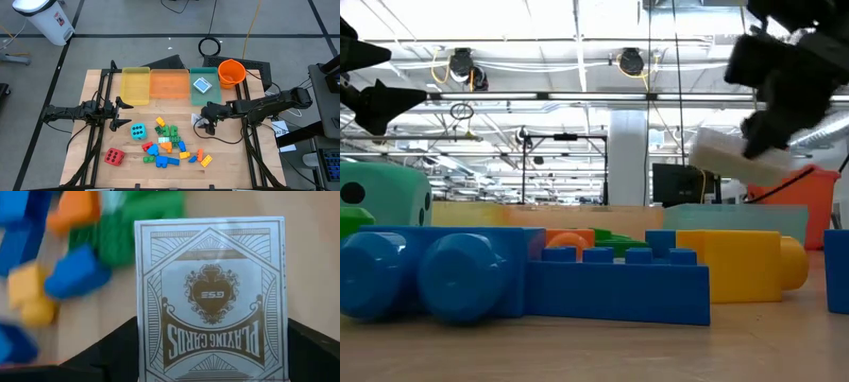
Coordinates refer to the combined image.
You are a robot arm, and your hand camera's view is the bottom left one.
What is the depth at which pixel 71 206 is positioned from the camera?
25.0 cm

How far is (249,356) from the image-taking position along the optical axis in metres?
0.091

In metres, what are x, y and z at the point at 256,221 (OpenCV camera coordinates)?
(0.040, -0.030, 0.097)

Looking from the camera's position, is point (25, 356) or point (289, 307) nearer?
point (289, 307)

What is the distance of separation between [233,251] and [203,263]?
0.015 m

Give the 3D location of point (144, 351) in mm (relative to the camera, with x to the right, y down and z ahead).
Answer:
(-11, 28, 96)

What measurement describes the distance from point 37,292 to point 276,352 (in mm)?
223

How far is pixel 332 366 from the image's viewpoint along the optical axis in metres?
0.064

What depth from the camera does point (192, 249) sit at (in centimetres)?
10.1

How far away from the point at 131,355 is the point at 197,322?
0.100ft

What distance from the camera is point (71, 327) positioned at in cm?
23.4

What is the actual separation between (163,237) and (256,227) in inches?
1.70

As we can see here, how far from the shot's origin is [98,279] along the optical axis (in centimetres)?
23.2

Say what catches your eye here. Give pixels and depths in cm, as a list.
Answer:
- pack (213,304): 9.6 cm

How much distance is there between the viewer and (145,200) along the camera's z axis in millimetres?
232

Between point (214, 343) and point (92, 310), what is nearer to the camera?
point (214, 343)

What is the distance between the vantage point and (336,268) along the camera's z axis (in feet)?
0.627
